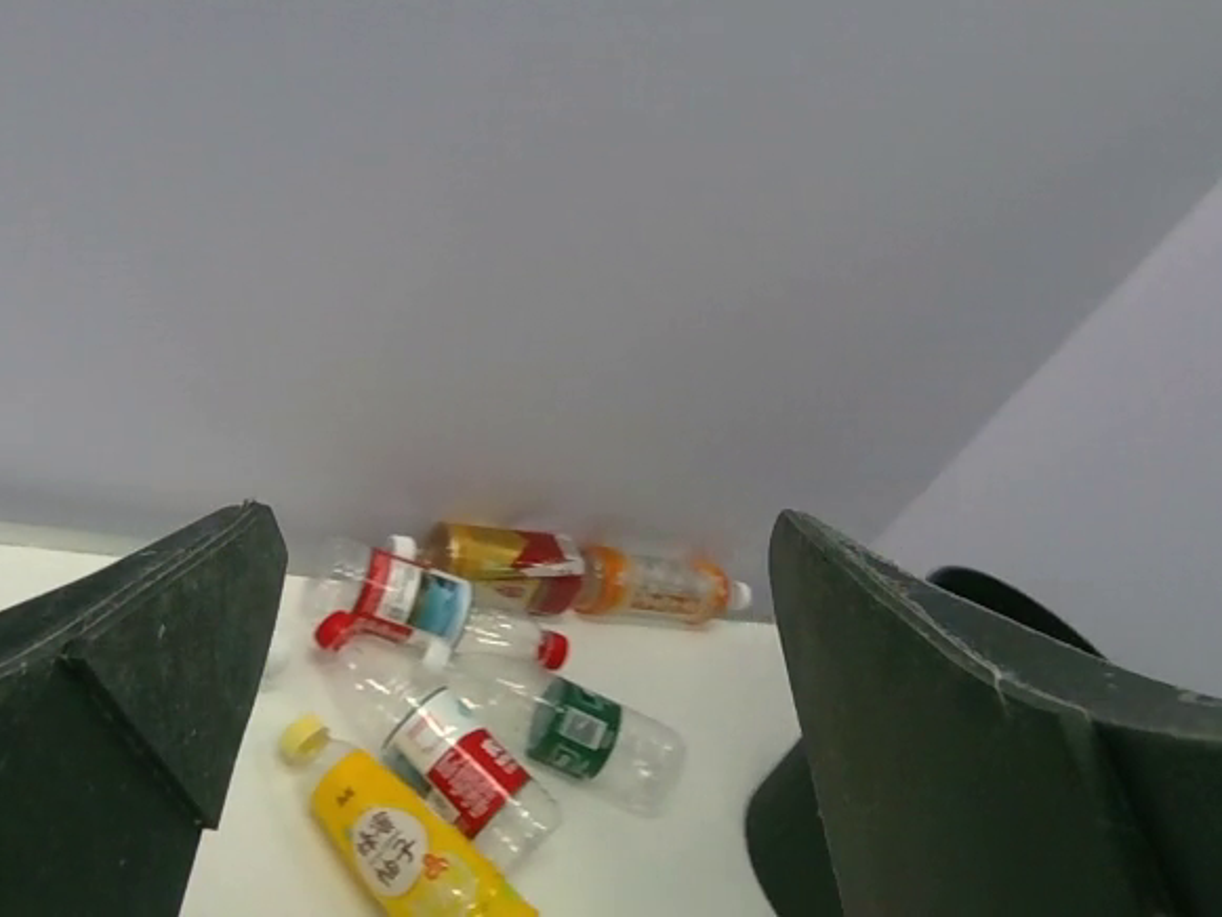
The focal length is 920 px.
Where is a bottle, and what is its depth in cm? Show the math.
Pixel: (411, 718)
Edges: (340, 646), (538, 844)
Size in pixels = √((538 − 340)² + (844 − 646)²) = 280 px
True size ≈ 20.8 cm
Depth = focal length × true size ÷ size in pixels = 920 × 20.8 ÷ 280 = 68.3 cm
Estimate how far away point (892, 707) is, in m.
0.093
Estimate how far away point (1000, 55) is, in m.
0.678
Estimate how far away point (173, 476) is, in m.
0.700
